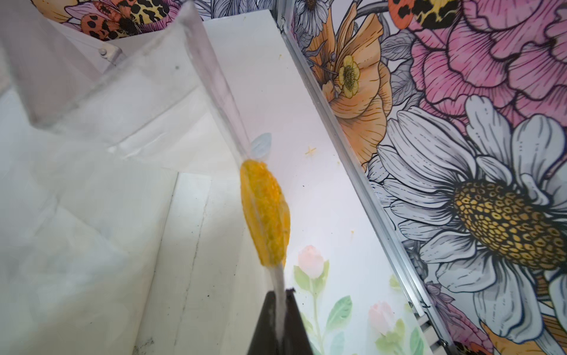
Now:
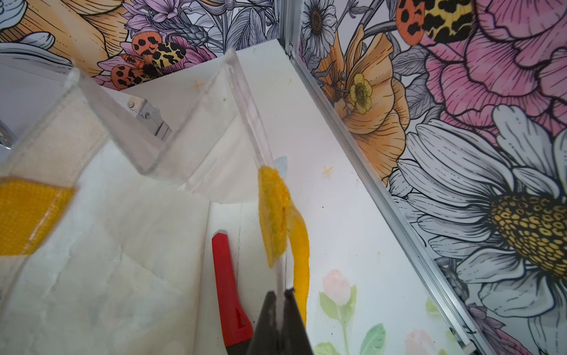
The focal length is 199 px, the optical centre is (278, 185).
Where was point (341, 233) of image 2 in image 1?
[319, 212]
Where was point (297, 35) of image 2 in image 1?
[290, 8]
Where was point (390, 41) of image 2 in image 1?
[381, 23]
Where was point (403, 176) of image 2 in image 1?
[381, 162]
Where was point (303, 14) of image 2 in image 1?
out of view
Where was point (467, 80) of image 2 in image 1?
[446, 68]
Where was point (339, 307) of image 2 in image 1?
[312, 280]
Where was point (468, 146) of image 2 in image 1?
[441, 134]
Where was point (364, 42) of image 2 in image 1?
[356, 22]
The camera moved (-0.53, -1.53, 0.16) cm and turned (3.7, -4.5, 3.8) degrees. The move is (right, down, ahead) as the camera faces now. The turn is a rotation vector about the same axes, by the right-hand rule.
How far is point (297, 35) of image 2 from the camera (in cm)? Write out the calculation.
Match in image 1: (290, 8)
Lens distortion: small, but non-square pixels can throw off triangulation
Estimated depth: about 49.3 cm
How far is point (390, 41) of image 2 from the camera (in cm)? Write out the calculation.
Match in image 1: (381, 23)
Lens distortion: small, but non-square pixels can throw off triangulation
Estimated depth: about 28.4 cm
